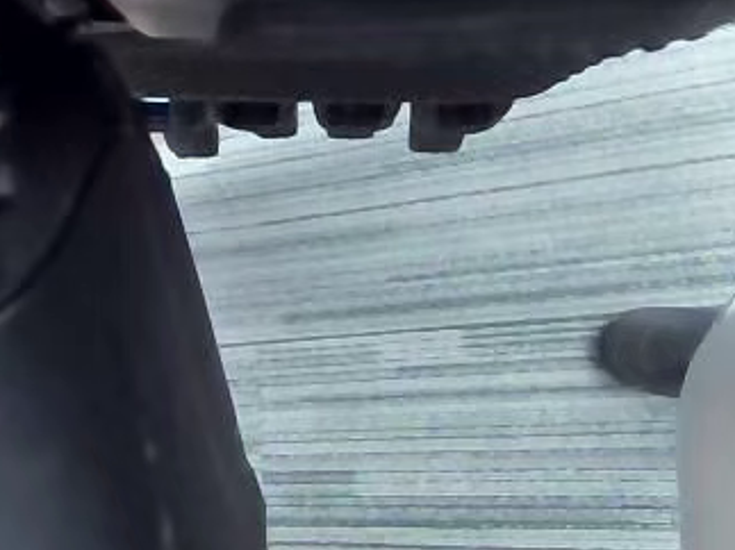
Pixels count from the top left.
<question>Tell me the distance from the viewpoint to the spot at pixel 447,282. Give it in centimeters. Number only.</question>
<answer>62.9</answer>
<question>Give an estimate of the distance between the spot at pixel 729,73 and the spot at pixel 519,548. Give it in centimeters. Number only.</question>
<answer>41.7</answer>
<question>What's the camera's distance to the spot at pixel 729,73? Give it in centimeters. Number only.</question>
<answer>59.7</answer>
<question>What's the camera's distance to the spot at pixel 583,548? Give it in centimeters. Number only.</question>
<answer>56.8</answer>
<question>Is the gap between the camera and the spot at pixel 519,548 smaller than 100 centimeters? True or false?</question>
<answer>true</answer>
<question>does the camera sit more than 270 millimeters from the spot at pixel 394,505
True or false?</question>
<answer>true</answer>
